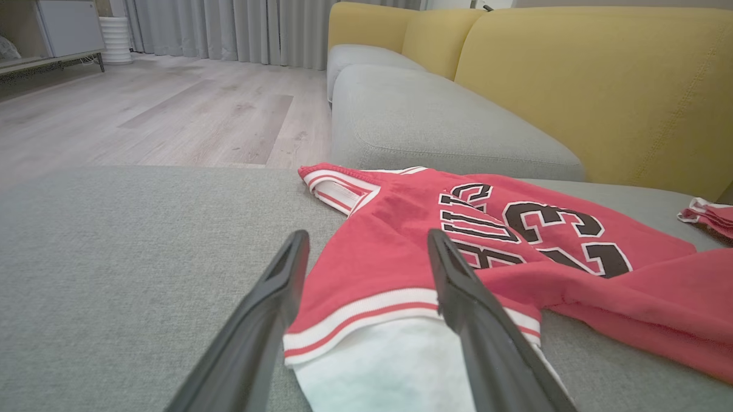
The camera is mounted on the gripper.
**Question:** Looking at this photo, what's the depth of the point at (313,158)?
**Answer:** The camera is separated from the point at (313,158) by 1.313 m.

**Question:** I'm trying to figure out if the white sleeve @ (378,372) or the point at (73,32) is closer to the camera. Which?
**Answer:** Measured from the camera, the closer of the white sleeve @ (378,372) and the point at (73,32) is the white sleeve @ (378,372).

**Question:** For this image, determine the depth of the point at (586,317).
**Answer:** In this image, the depth of the point at (586,317) is roughly 0.189 m.

